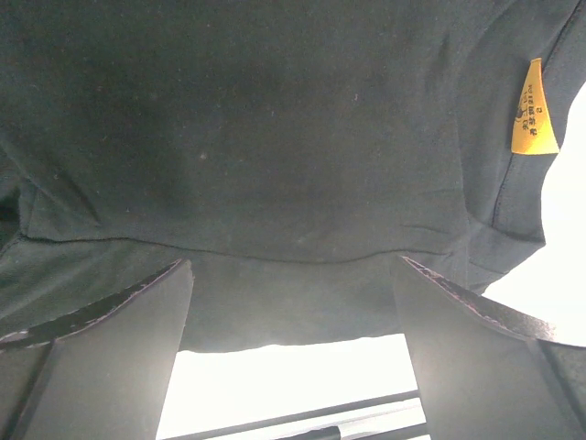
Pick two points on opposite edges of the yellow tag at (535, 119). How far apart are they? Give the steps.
Actual size ≈ 4.5 cm
Edge pixels: (535, 60), (535, 154)
Size in pixels = 154 − 60 = 94 px
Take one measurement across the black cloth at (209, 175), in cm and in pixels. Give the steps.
Actual size ≈ 26.9 cm
Edge pixels: (19, 175), (544, 175)
Size in pixels = 544 − 19 = 525 px
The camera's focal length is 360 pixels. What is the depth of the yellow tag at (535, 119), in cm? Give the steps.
Depth = focal length × actual size / size in pixels = 360 × 4.5 / 94 = 17.2 cm
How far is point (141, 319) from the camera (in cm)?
10.1
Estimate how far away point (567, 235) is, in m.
0.249
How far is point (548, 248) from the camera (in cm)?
25.1
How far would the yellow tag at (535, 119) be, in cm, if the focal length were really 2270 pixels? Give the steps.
Depth = focal length × actual size / size in pixels = 2270 × 4.5 / 94 = 108.7 cm
